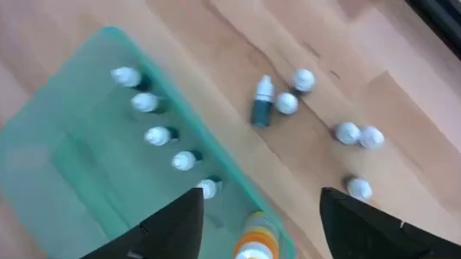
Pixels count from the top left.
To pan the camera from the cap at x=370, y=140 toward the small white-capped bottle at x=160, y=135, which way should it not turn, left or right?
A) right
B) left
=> A
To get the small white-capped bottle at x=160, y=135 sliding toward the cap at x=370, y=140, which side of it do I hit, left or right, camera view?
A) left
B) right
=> A
